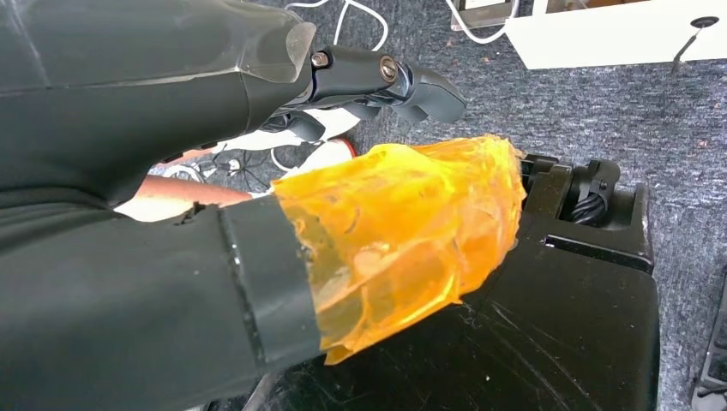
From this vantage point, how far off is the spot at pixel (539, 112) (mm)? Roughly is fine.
511

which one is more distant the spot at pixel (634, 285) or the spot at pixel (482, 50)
spot at pixel (482, 50)

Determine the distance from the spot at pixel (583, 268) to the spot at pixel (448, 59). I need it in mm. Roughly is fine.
540

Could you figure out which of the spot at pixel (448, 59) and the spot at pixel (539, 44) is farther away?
spot at pixel (448, 59)

